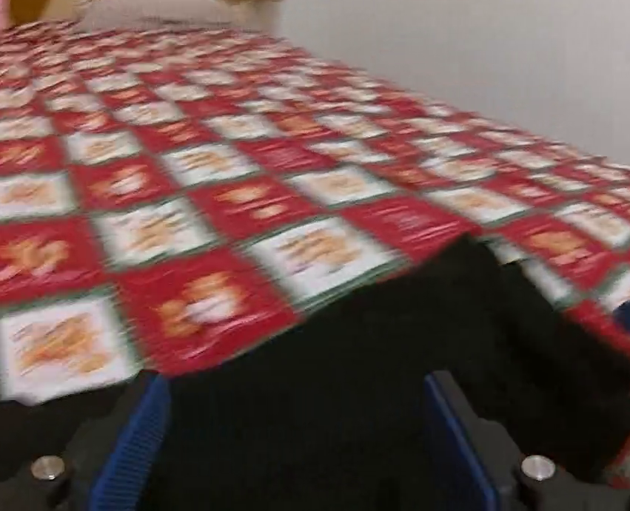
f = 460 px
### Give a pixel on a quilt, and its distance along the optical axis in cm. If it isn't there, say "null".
x=46, y=236, 31 cm

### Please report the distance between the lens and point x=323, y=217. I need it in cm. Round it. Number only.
37

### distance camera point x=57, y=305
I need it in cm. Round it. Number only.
26

